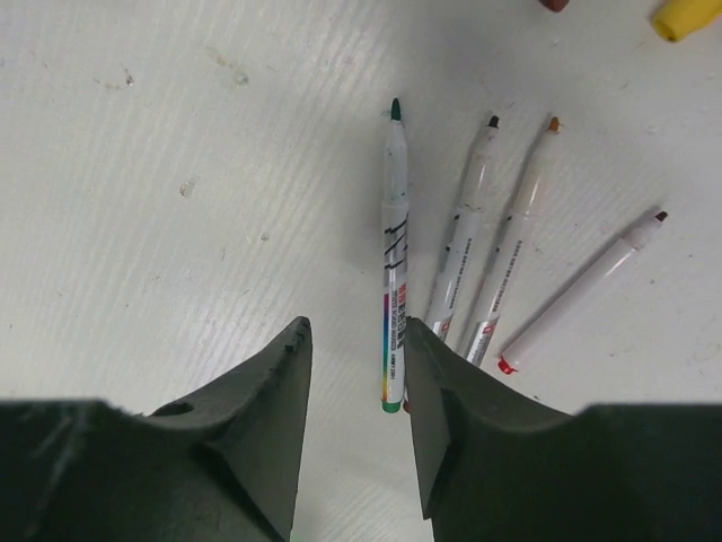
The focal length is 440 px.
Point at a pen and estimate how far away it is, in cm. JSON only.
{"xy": [584, 290], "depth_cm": 17.0}
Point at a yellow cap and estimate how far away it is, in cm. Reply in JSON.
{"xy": [670, 23], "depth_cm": 12.7}
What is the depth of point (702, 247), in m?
0.163
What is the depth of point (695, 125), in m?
0.145
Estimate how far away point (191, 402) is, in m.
0.078
